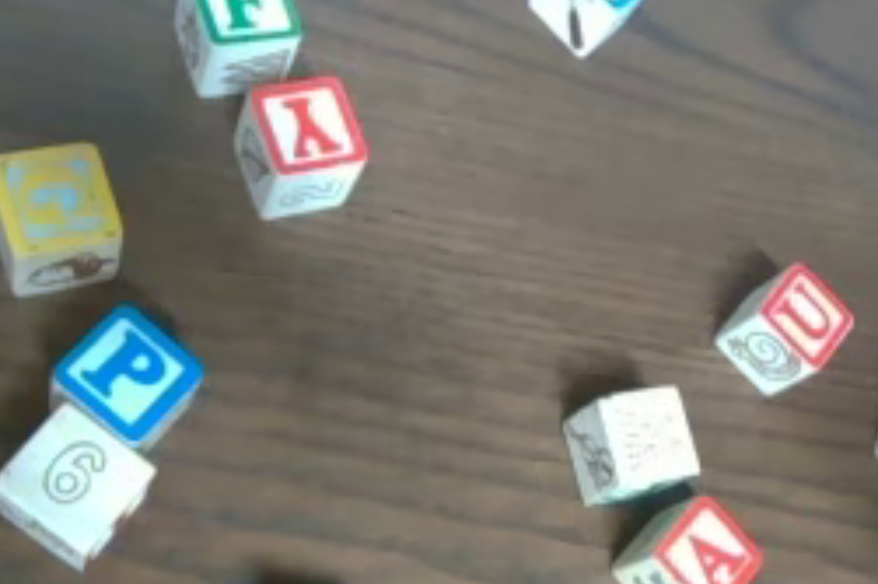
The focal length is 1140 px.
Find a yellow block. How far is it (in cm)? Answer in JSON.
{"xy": [50, 197], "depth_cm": 31.1}
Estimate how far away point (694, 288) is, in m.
0.42
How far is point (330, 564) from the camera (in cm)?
34.5
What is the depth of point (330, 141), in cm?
34.7
